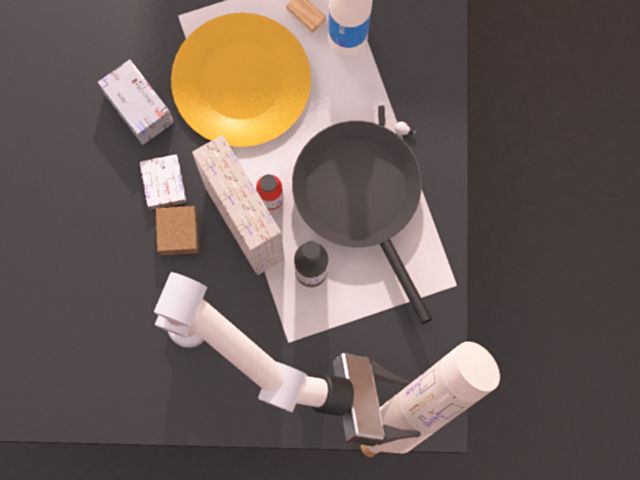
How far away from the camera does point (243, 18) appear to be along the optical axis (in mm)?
2304

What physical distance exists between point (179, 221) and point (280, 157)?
230mm

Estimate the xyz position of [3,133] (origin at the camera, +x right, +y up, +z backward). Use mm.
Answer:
(-597, 201, -2274)

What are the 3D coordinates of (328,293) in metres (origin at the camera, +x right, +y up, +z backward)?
(0.016, -0.099, -2.222)

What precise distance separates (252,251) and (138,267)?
332 millimetres

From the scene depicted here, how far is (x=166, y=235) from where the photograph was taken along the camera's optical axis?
2.194 metres

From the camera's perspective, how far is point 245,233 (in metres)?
1.972

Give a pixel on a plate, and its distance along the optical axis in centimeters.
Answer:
(241,79), 229.2 centimeters

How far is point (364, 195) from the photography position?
7.390ft

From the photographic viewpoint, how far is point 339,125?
2.238 m

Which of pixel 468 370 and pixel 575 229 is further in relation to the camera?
pixel 575 229

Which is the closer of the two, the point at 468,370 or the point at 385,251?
the point at 468,370

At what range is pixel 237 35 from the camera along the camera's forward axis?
2.304m

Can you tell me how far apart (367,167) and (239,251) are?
11.30 inches

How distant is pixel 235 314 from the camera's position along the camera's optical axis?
2214mm

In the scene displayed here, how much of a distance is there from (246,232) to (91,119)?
0.489 m

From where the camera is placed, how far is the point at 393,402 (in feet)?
6.621

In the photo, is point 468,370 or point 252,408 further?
point 252,408
